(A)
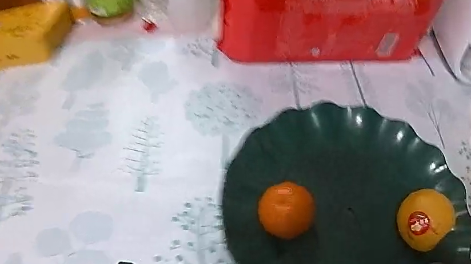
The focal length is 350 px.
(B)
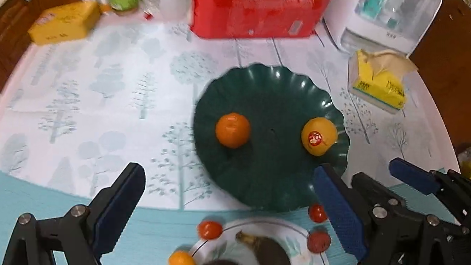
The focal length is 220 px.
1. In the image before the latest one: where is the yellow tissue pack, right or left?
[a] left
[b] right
a
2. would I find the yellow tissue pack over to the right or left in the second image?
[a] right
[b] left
b
